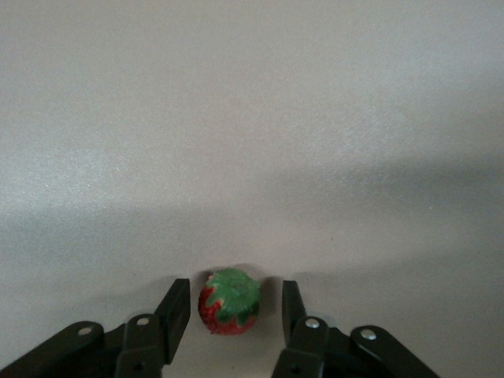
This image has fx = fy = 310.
Width-wise, the strawberry comes in at 2.8 centimetres.
The strawberry is at a depth of 13.7 centimetres.
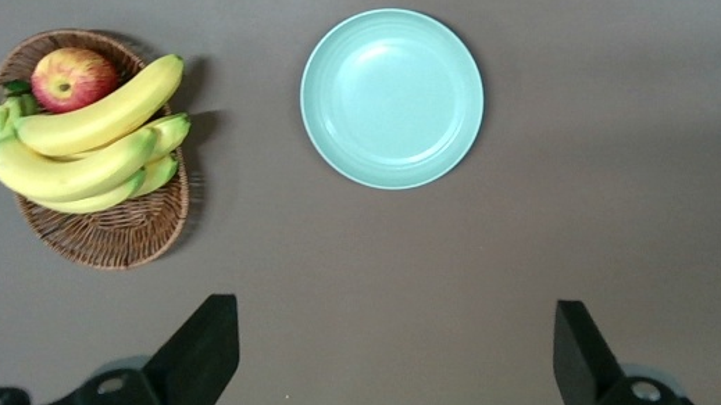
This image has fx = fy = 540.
Width-wise, the pale mint plate comes in at 20.0 centimetres.
The brown wicker basket is at a depth of 64.3 centimetres.
